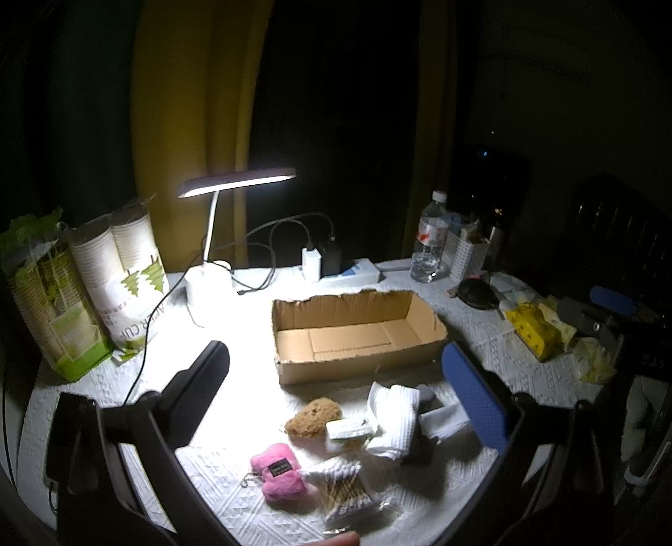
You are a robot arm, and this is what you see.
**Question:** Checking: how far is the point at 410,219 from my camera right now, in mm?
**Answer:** Approx. 1149 mm

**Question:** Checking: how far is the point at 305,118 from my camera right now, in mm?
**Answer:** Approx. 666 mm

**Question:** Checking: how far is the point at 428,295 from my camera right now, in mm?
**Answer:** Approx. 572 mm

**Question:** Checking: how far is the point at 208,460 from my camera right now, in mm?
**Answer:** Approx. 220 mm

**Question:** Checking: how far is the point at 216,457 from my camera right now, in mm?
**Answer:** Approx. 227 mm

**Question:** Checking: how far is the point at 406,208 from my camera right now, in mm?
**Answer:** Approx. 1113 mm

